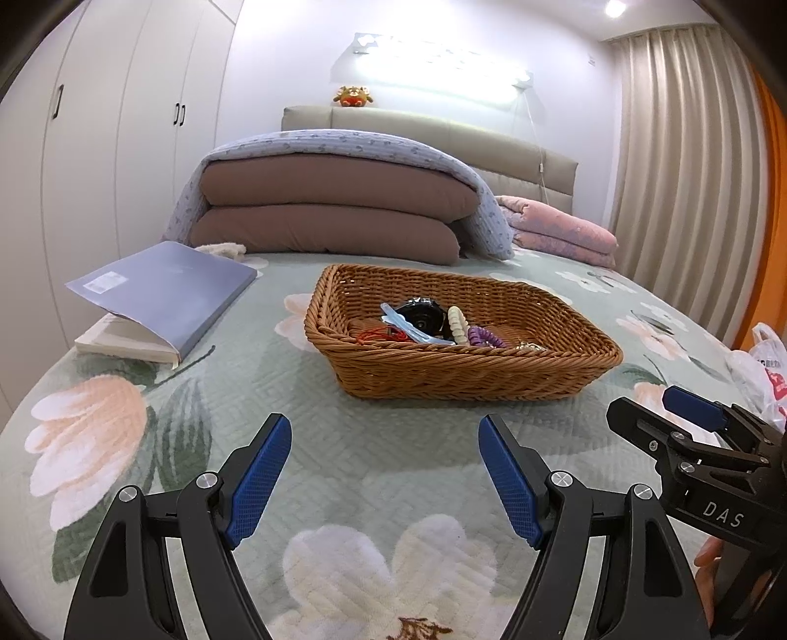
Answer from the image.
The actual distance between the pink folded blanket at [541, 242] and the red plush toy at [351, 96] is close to one hundred thirty-four centimetres.
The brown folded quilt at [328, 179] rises twenty centimetres from the bed.
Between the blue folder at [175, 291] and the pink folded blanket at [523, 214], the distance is one hundred thirty-one centimetres.
